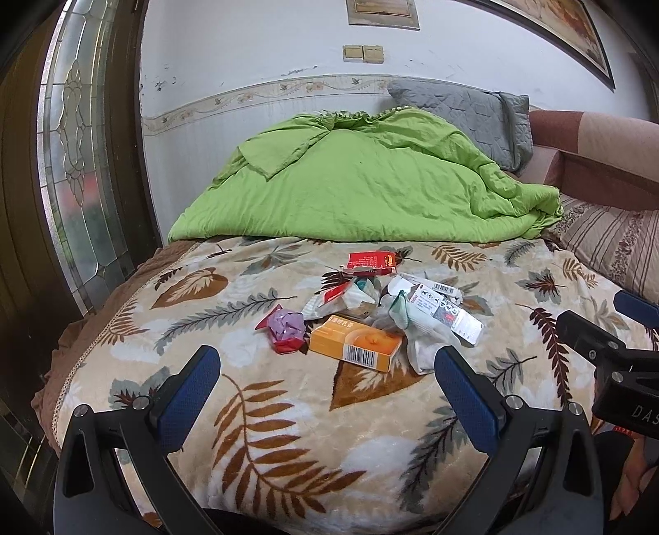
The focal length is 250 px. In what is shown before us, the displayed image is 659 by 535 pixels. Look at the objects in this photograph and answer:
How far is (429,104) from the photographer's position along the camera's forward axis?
757mm

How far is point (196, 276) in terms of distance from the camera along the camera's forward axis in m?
0.480

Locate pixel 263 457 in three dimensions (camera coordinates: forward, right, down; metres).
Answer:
(0.183, -0.060, 0.169)

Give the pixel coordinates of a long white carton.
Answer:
[446, 313]

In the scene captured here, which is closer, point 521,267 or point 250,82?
point 521,267

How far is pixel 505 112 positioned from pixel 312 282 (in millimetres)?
1102

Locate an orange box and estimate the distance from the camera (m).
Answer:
[355,342], 0.284 m

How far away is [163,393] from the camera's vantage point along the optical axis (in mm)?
67

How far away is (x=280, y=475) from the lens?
0.169 meters

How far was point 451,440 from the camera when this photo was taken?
18.3 centimetres

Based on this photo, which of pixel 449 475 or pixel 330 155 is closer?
pixel 449 475

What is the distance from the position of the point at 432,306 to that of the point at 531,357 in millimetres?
167

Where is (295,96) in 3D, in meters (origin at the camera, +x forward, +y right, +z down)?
(0.860, -0.137, -0.742)

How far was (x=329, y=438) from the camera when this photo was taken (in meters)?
0.201

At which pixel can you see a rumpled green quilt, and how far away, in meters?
(363, 181), 0.701 meters

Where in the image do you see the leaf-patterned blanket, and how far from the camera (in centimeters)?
[288, 431], 20.7 centimeters

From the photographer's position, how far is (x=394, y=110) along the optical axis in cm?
80.3

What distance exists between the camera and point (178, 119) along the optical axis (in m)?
0.868

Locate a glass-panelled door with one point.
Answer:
[78, 164]

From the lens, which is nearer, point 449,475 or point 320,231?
point 449,475

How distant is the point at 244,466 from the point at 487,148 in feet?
3.903

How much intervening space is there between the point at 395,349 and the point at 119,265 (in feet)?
3.466

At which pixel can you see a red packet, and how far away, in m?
(370,260), 0.415 m
